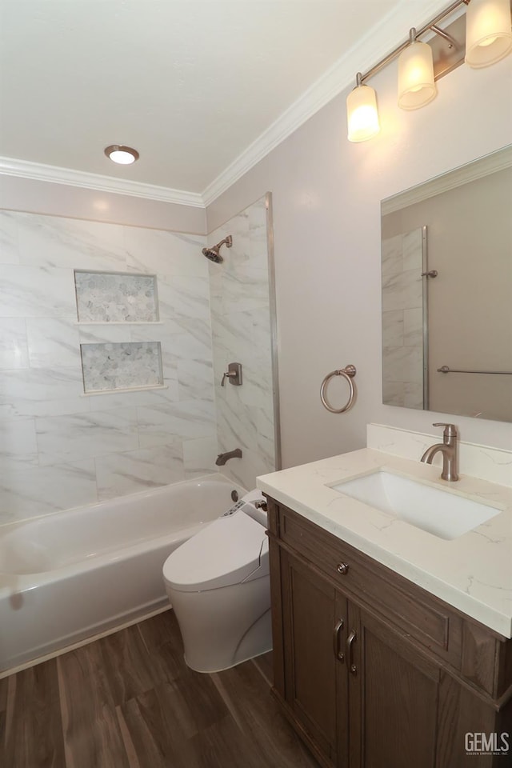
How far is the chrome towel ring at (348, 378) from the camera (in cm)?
152.2
